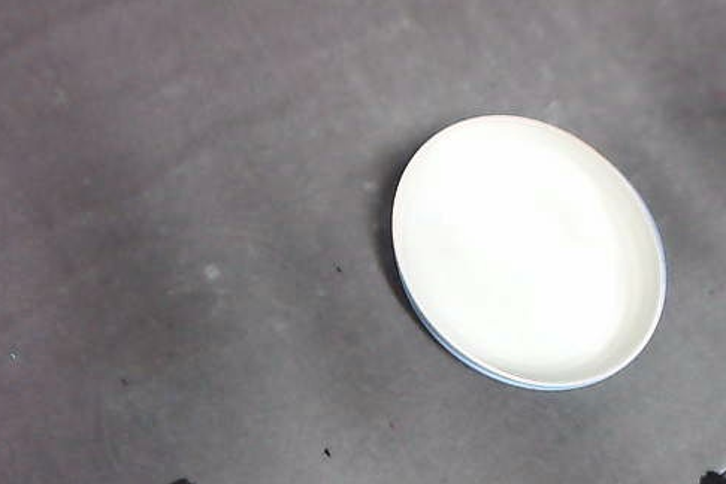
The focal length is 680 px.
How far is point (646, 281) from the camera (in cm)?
49.0
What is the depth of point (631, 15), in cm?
59.7
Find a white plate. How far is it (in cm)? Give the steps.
Pixel: (531, 257)
Edge pixels: (420, 148), (632, 359)
Apparent span = √((632 - 420)² + (359 - 148)²) = 299 px
Actual span ≈ 20.5 cm
Distance = focal length × actual span / apparent span = 680 × 20.5 / 299 = 46.6 cm
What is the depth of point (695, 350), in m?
0.504
